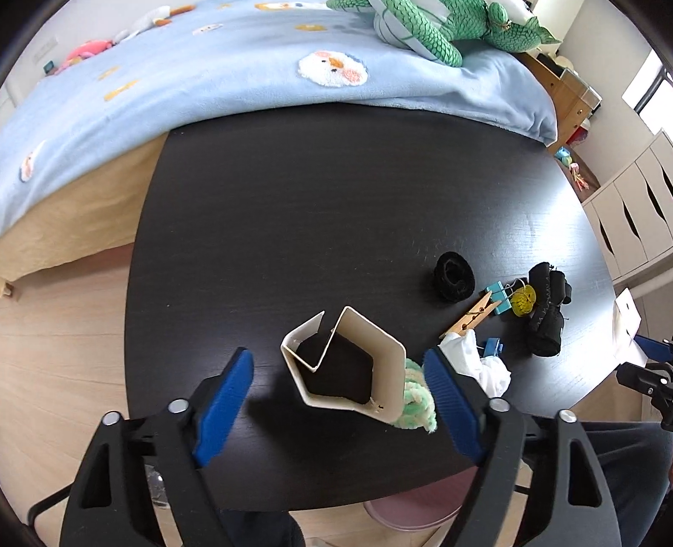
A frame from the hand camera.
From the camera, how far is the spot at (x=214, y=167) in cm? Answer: 21.9 cm
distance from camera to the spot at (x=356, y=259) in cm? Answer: 19.5 cm
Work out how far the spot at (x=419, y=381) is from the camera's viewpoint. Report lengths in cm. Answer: 14.2 cm
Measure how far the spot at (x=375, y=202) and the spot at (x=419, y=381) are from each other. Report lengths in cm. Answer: 14.6 cm
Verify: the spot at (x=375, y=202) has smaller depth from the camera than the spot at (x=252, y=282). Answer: No
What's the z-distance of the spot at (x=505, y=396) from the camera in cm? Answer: 16.3 cm
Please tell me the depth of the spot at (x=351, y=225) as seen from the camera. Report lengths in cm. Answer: 20.6 cm
